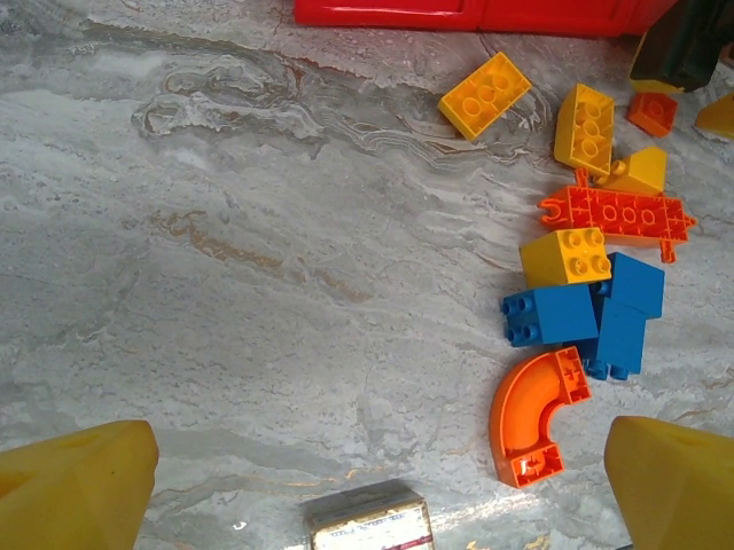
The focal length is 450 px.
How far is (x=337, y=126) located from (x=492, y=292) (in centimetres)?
14.1

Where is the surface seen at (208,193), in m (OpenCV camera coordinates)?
(-0.090, -0.045, 0.246)

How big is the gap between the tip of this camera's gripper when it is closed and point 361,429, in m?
0.156

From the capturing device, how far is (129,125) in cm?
24.2

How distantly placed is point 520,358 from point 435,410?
0.065m

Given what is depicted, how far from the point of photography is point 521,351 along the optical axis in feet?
0.911

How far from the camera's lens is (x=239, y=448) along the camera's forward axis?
0.732ft

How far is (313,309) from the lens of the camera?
24.8cm

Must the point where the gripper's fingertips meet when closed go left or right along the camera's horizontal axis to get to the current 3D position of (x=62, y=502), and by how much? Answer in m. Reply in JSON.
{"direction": "left", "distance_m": 0.048}

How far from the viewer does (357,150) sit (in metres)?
0.277

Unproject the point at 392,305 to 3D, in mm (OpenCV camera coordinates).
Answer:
(12, 17, 262)

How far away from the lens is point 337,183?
26.8cm

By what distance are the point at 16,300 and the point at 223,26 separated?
0.190m

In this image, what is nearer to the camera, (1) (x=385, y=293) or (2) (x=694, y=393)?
(1) (x=385, y=293)

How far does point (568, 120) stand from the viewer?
12.07 inches

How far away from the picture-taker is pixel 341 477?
23.3 cm

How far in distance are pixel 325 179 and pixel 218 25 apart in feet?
0.375

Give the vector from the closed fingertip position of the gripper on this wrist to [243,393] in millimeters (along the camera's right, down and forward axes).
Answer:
(-67, 25, 136)

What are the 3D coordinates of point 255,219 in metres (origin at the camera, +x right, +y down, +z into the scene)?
(-0.065, -0.031, 0.250)

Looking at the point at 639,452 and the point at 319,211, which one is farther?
the point at 319,211

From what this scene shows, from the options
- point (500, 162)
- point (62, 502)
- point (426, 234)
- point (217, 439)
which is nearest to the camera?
point (62, 502)

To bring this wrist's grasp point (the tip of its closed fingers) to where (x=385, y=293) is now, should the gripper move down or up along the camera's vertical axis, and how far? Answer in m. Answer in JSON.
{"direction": "up", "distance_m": 0.024}

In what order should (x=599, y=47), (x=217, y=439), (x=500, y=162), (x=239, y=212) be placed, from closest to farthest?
(x=217, y=439)
(x=239, y=212)
(x=500, y=162)
(x=599, y=47)

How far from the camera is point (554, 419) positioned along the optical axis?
0.274 m

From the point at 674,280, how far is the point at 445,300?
0.185m

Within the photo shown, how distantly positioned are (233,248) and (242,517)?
0.136 metres
